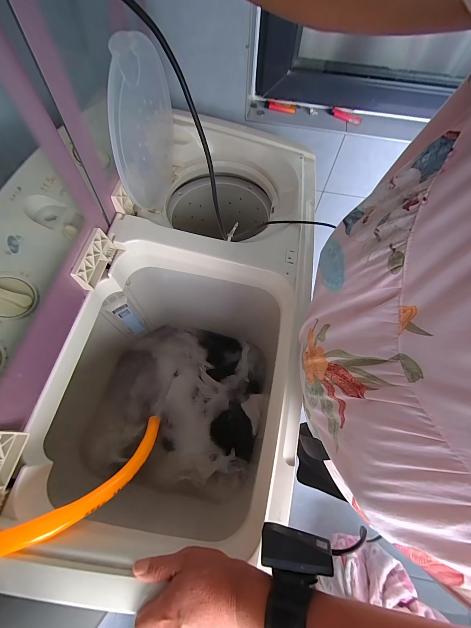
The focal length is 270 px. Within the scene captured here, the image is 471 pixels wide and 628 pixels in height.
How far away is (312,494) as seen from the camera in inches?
40.01

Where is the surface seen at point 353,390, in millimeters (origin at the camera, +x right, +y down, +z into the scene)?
(96, 62, 219)

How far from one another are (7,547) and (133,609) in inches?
5.87

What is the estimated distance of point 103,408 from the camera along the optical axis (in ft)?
2.509

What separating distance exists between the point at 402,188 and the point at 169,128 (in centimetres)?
62.2

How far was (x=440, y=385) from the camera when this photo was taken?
15.4cm

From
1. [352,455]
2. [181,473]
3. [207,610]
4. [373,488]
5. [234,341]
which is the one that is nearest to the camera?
[373,488]

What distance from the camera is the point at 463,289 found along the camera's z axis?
144mm

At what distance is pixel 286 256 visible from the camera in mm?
513

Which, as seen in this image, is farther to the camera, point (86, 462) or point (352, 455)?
point (86, 462)

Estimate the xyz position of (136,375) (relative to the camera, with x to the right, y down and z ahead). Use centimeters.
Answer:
(-30.5, 19.0, 82.9)

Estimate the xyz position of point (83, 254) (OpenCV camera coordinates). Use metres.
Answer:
(-0.237, -0.093, 0.420)

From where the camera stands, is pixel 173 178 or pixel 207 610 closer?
pixel 207 610

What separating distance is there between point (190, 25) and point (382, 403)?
71.8 cm

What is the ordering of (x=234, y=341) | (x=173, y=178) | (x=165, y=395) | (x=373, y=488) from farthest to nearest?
(x=234, y=341), (x=165, y=395), (x=173, y=178), (x=373, y=488)

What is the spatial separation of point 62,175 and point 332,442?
465 mm

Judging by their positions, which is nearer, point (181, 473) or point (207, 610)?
point (207, 610)

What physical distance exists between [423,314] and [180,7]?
64.7 centimetres

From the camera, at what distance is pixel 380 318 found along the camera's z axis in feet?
0.644

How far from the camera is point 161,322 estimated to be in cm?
84.0

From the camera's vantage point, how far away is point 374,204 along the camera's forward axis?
8.16 inches

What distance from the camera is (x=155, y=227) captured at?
0.490 m

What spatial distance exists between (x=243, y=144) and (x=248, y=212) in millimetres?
186
